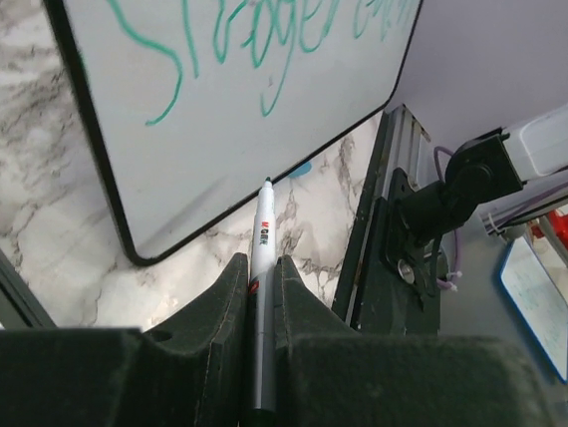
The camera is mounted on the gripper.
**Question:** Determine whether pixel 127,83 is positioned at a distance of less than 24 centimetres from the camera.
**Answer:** yes

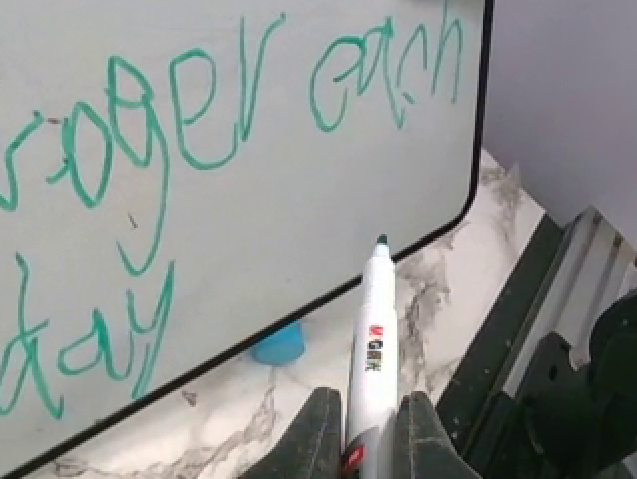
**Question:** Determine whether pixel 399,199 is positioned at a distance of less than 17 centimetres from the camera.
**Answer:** no

